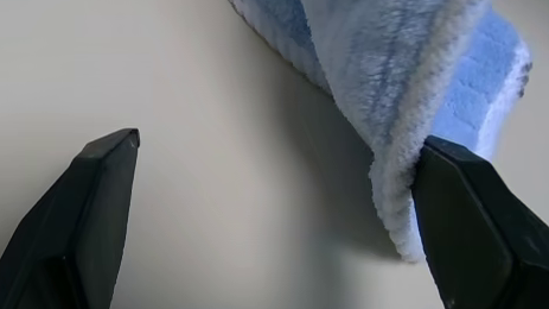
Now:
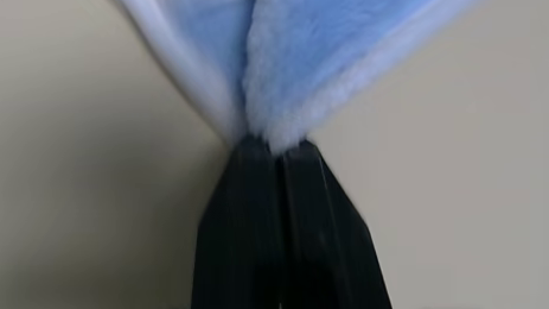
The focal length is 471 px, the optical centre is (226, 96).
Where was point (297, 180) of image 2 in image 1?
on the gripper
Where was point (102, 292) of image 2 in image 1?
out of view
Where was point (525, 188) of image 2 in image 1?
out of view
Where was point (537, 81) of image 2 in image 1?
out of view
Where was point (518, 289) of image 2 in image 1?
out of view
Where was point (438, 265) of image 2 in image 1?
out of view
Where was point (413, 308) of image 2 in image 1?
out of view
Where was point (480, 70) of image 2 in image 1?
out of view
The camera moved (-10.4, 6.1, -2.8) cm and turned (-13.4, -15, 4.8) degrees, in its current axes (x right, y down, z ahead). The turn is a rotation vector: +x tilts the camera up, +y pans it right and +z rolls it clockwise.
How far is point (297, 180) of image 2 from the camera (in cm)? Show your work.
Same point in image 1: it moves with the camera, so can't triangulate
Depth ~ 9.3 cm
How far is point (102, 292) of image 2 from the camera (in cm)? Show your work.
Same point in image 1: out of view, so can't triangulate
Depth ~ 12.3 cm
